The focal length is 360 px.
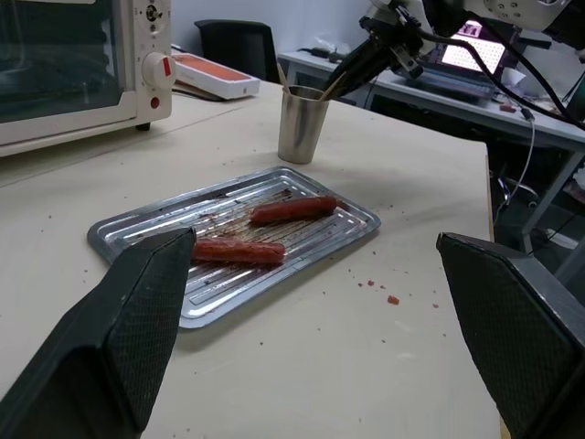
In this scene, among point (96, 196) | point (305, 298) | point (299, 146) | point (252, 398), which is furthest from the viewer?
point (299, 146)

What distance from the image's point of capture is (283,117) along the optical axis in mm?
444

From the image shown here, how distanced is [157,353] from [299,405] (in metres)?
0.138

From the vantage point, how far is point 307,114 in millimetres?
429

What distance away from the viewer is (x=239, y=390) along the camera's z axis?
191mm

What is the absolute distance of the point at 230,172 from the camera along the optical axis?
40.3 cm

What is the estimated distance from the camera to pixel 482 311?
0.080 m

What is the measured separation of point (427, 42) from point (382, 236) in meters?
0.206

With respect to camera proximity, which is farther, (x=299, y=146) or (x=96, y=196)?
(x=299, y=146)

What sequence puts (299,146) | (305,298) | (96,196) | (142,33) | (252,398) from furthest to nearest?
1. (299,146)
2. (142,33)
3. (96,196)
4. (305,298)
5. (252,398)

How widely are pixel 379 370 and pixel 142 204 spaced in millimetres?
239

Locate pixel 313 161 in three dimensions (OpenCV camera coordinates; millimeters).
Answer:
(33, -82, 472)

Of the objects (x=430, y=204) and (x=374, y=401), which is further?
(x=430, y=204)

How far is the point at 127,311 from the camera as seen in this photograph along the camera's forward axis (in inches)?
2.45

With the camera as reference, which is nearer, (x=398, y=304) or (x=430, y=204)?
(x=398, y=304)

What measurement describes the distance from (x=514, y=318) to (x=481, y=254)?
0.018m

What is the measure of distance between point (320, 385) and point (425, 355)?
76mm

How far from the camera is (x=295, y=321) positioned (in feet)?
0.775

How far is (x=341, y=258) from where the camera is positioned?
30.1cm

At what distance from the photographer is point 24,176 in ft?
1.105

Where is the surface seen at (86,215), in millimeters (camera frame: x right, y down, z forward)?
(-166, -7, 298)

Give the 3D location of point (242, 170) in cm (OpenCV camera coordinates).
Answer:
(-5.1, -6.1, 41.3)

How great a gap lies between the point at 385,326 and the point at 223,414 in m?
0.122
